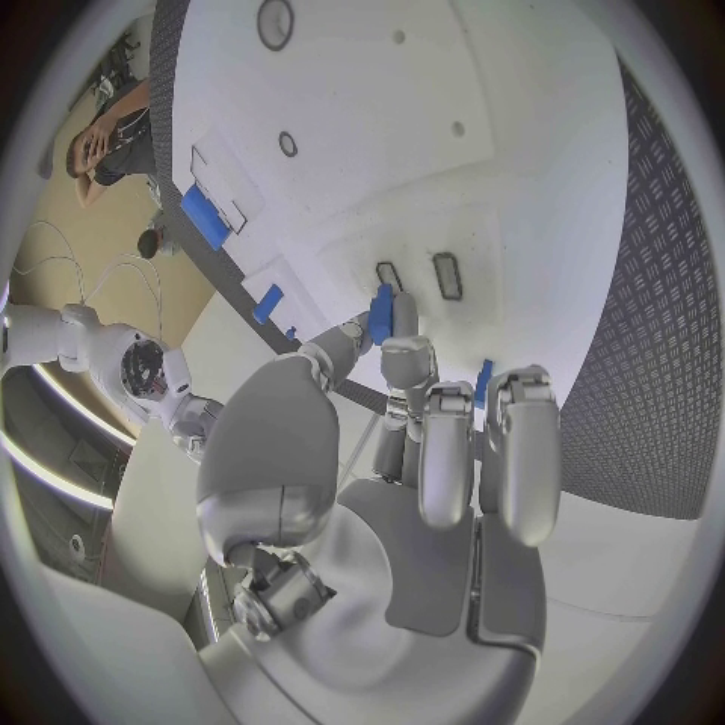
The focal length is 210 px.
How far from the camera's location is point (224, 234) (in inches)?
6.69

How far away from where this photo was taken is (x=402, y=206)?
0.08 m

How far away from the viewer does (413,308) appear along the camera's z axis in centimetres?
11.7

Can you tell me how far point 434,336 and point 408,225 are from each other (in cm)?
7.0

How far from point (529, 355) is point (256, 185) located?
213 mm

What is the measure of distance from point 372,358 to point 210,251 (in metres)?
0.35

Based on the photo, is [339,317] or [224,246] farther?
[224,246]

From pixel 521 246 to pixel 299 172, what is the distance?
0.375 feet

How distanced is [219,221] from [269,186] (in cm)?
9.3

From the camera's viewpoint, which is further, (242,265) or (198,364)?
(198,364)

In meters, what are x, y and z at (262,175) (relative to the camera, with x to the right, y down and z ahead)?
(-0.074, -0.107, 0.112)

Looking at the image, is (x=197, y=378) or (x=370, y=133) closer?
(x=370, y=133)

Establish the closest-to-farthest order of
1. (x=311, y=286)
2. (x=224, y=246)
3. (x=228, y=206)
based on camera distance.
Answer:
(x=228, y=206) → (x=311, y=286) → (x=224, y=246)

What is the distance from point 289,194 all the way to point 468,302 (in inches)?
4.83

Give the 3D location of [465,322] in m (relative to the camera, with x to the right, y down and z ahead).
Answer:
(0.059, -0.019, 0.112)

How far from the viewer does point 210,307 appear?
1.07 m

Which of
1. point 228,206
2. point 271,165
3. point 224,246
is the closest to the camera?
point 271,165

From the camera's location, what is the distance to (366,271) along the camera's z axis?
0.13 meters

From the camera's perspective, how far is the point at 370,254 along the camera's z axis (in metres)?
0.12

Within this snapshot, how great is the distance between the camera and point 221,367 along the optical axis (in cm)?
109.4

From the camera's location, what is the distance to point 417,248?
0.309ft

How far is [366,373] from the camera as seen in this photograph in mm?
301

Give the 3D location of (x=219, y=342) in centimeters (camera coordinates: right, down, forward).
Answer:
(-91.3, -10.7, 109.3)
